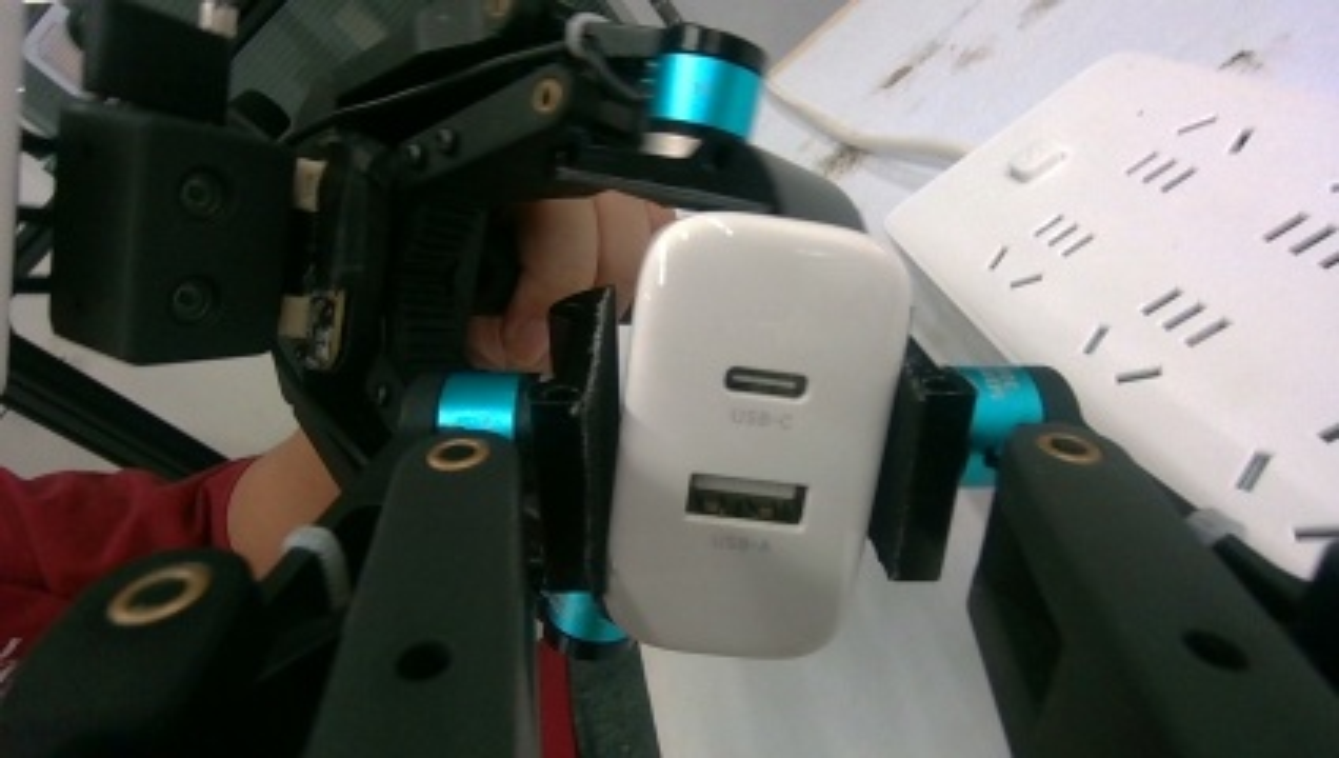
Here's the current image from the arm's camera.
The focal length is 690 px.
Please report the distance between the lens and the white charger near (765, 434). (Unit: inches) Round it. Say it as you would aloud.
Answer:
Three inches.
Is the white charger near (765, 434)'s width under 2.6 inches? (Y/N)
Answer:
Y.
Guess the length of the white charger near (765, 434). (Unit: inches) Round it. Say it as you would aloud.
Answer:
Two inches.
